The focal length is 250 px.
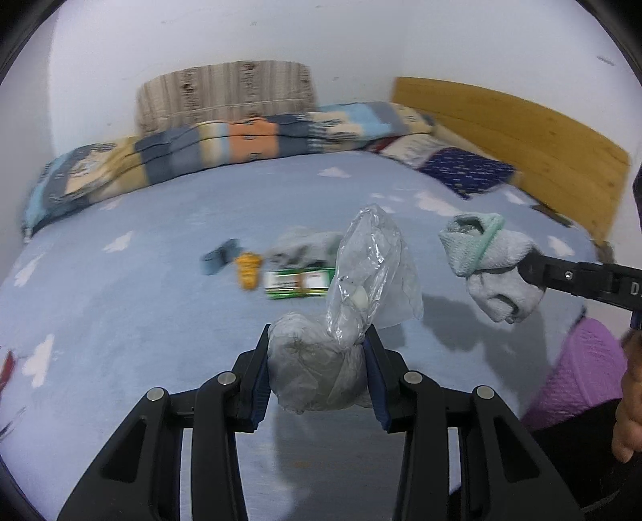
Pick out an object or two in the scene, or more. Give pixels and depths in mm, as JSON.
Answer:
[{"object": "bed", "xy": [161, 225], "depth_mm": 427}, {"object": "striped pillow", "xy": [225, 94], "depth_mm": 769}]

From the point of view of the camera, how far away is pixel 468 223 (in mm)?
148

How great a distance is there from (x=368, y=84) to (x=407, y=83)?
0.232 meters

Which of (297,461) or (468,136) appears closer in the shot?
(297,461)

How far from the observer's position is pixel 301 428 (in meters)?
0.172

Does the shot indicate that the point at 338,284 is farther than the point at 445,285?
No

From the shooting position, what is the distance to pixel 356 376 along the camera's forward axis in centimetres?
9.2

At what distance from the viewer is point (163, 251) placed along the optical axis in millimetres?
354

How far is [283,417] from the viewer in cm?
17.9

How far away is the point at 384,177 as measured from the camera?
68.1cm

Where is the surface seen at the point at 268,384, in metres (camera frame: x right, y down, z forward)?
(-0.021, 0.046, 0.088)

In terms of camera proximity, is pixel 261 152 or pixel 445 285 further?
pixel 261 152

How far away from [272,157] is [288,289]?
656 mm

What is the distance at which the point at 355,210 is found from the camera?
489 mm

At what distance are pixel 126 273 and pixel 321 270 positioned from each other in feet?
1.025

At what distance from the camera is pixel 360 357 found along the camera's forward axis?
9.6 cm

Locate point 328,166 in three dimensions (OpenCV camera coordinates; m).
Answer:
(0.025, -0.321, 0.743)

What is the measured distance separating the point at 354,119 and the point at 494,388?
947mm
